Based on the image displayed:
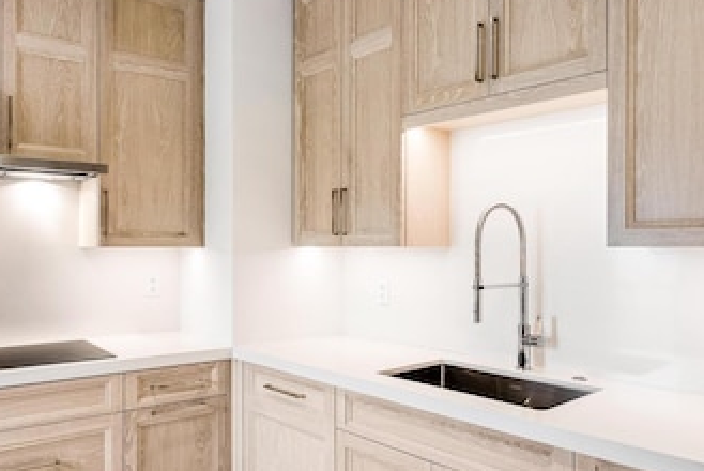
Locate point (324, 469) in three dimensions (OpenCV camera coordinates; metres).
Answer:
(-0.11, 0.85, 2.31)

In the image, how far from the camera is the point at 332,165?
274cm

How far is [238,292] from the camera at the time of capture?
276cm

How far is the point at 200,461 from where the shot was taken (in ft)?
8.68

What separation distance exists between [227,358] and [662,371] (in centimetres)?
163

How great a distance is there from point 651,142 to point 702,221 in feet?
0.80

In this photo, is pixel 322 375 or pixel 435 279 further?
pixel 435 279

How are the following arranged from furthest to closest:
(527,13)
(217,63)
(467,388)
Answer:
(217,63)
(467,388)
(527,13)

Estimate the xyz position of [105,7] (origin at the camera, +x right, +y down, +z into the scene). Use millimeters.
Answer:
(-1055, -970, 2705)

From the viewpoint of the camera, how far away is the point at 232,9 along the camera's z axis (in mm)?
2791

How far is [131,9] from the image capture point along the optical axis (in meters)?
2.79

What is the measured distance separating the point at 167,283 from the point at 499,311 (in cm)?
161

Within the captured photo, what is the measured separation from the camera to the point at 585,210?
2.26 m

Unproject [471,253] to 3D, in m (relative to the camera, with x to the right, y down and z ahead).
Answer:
(0.46, 0.07, 2.60)

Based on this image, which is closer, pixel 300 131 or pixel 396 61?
pixel 396 61

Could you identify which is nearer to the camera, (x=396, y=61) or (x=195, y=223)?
(x=396, y=61)

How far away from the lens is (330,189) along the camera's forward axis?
2.75 m

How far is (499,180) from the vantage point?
2.50 metres

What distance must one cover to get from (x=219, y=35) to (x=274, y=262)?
3.44ft

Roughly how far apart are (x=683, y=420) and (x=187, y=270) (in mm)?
2204

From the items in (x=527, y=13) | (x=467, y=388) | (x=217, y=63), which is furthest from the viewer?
(x=217, y=63)

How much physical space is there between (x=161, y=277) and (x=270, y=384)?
0.91m

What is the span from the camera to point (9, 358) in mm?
2358
